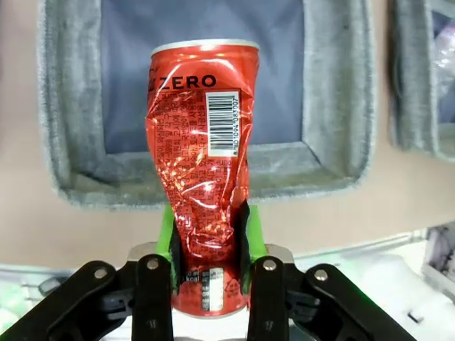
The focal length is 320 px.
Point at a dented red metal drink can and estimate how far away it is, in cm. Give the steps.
Pixel: (203, 132)
Edges: (159, 176), (248, 179)
Apparent size = sqrt((248 - 159)^2 + (179 - 176)^2) = 89 px
Physical size ≈ 3.8 cm
Depth = focal length * physical size / apparent size = 320 * 3.8 / 89 = 13.7 cm
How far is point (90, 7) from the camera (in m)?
0.280
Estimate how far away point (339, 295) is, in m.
0.089
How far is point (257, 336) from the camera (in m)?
0.076
